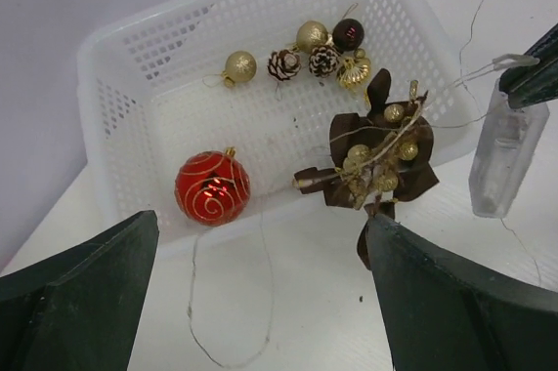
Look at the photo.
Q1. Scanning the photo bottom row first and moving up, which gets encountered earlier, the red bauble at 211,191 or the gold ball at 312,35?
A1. the red bauble

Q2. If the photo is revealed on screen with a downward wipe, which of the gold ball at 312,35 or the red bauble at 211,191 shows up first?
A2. the gold ball

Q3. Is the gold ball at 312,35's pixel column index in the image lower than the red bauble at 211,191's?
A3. no

